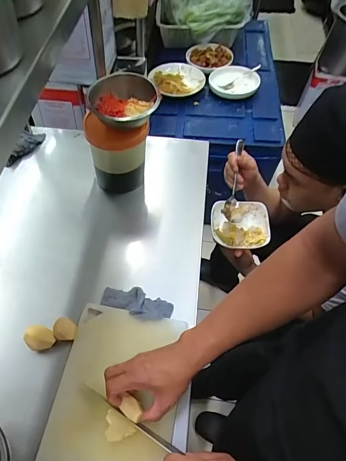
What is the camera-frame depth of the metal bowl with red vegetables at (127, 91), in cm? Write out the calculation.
Edges: (86, 99), (160, 99)
Physical span parallel to the image plane ≈ 15.5 cm
Span in pixels = 160 − 86 = 74 px
Focal length ≈ 320 px
Depth = focal length × physical span / span in pixels = 320 × 15.5 / 74 = 67.0 cm
